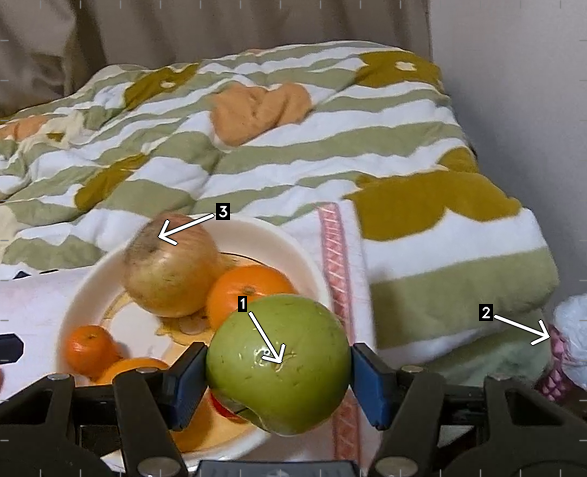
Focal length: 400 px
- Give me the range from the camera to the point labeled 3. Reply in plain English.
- About 0.258 meters.
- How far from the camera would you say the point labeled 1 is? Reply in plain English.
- Approximately 0.113 meters.
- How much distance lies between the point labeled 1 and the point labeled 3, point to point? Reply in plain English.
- Roughly 0.172 meters in a straight line.
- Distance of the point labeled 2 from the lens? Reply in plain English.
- The point labeled 2 sits about 0.479 meters away.
